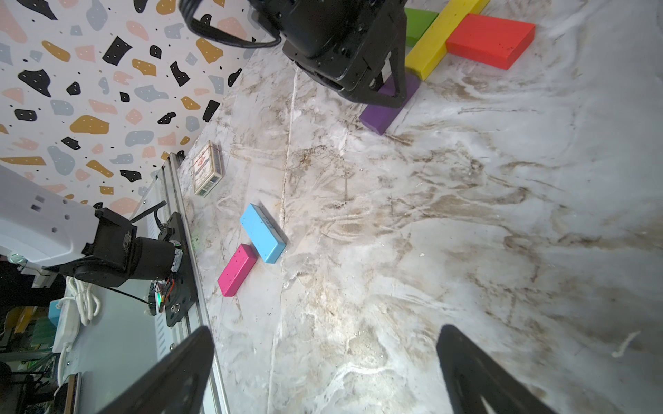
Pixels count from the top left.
To get the green block located at (420, 18) straight ahead of the gripper, up or down in its camera view?
up
pointing at the purple stem block located at (376, 117): required horizontal and vertical move
5.0 cm right, then 5.7 cm up
Tell me the along-axis distance from the gripper's tips to the yellow block located at (426, 53).
20.7 cm
